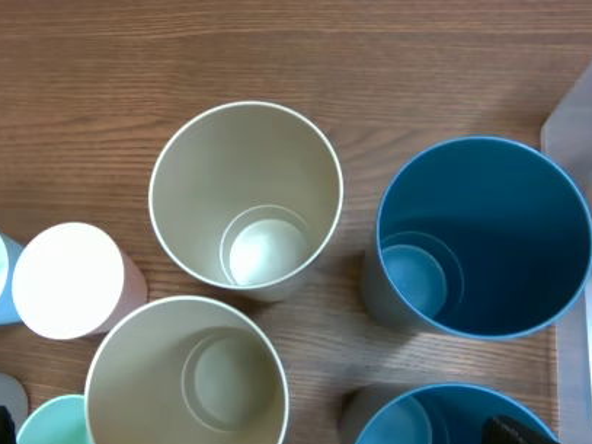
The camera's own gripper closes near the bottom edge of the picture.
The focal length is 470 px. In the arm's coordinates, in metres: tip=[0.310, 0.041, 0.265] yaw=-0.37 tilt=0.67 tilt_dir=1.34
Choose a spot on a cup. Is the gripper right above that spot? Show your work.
Cup: pixel (246, 175)
Spot straight below the gripper: (285, 379)
Offset right in the picture ≈ -0.022 m
Offset up in the picture ≈ 0.131 m
Picture right, in the arm's axes = (cos(yaw), sin(yaw)) = (cos(-0.37), sin(-0.37)) = (0.932, -0.362)
Picture up, in the arm's axes = (-sin(yaw), cos(yaw)) = (0.362, 0.932)
Move = offset right × picture right + offset up × picture up = -0.022 × (0.932, -0.362) + 0.131 × (0.362, 0.932) = (0.027, 0.130) m
New position = tip + move = (0.310, 0.041) + (0.027, 0.130) = (0.337, 0.171) m
Length of the move = √(0.027² + 0.130²) = 0.133 m
Lined up (within 0.02 m)? 0.133 ≥ 0.02, so no
